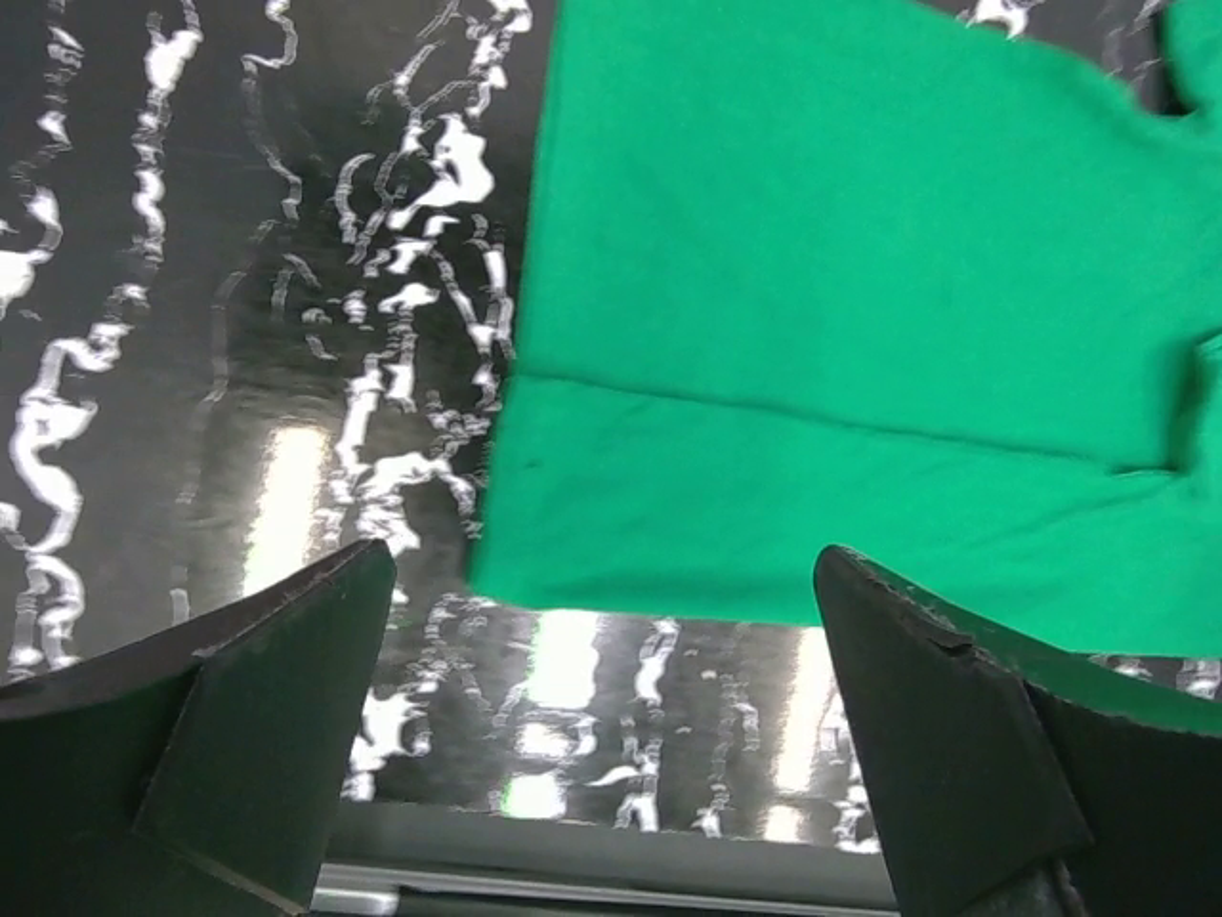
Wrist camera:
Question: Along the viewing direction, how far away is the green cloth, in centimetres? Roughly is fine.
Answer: 39

